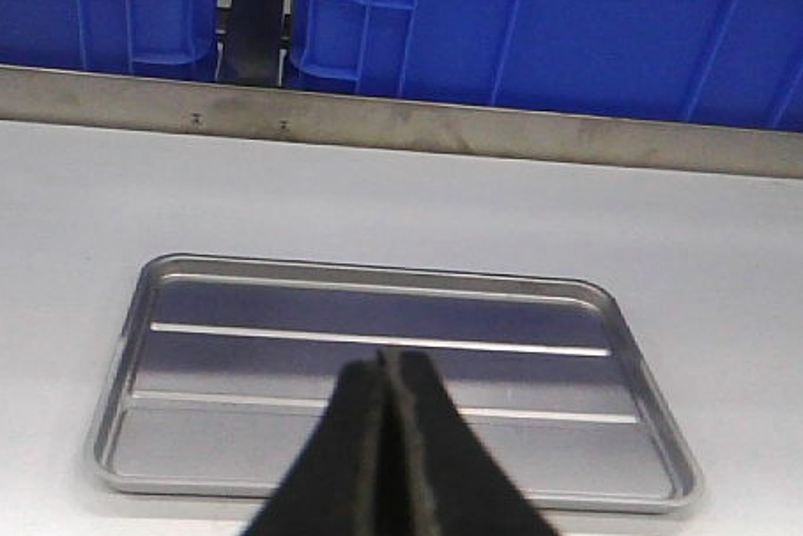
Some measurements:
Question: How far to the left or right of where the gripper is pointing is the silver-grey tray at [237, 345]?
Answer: left: 65mm

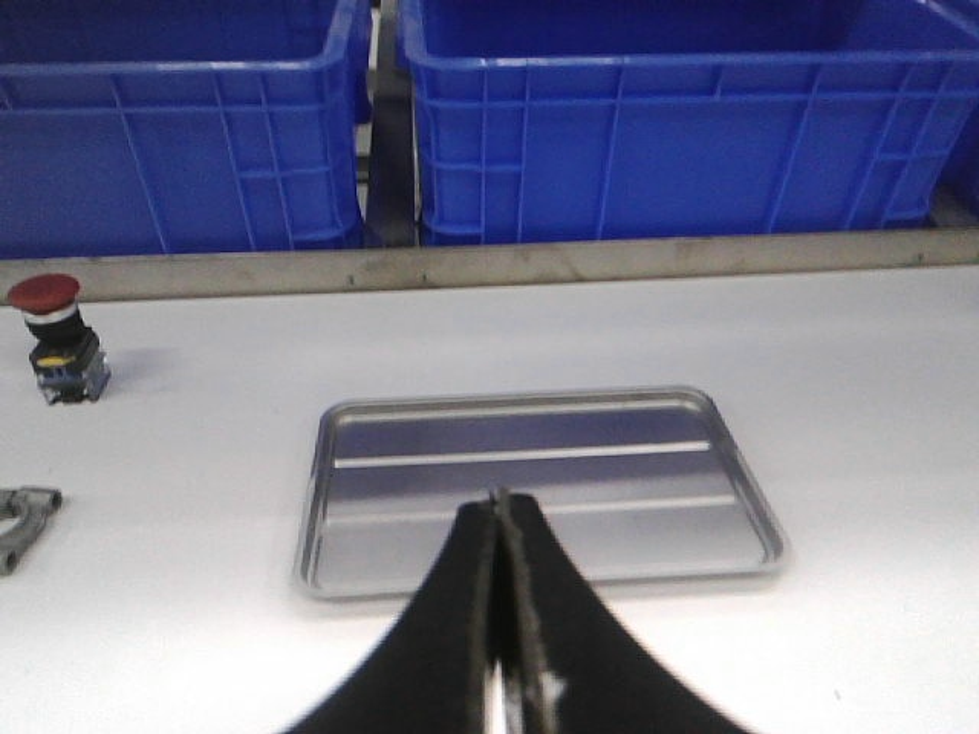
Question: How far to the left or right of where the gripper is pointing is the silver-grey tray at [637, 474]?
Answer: right: 79mm

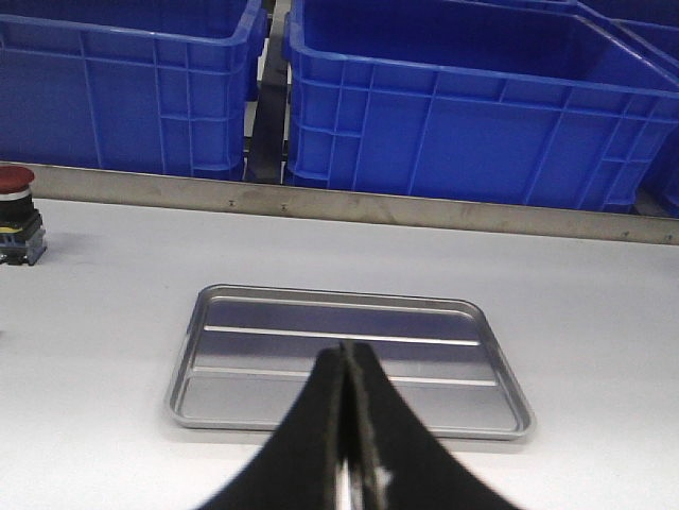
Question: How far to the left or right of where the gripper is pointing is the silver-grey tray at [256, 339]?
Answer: left: 65mm

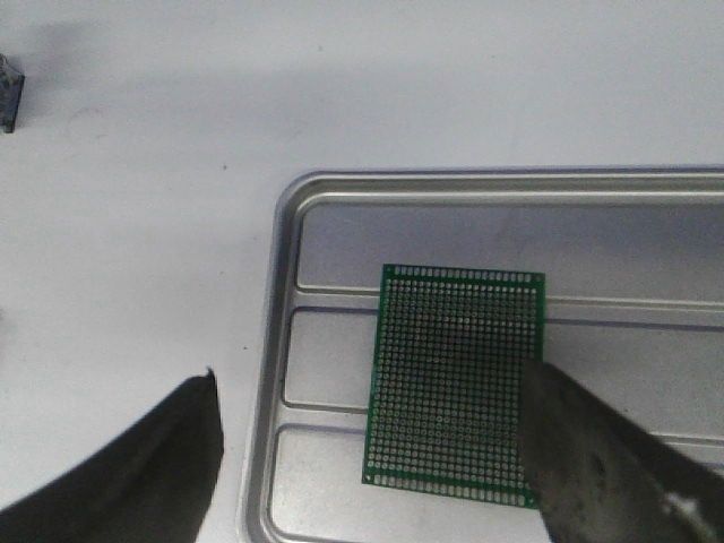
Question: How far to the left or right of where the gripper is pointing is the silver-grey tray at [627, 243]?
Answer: right: 95mm

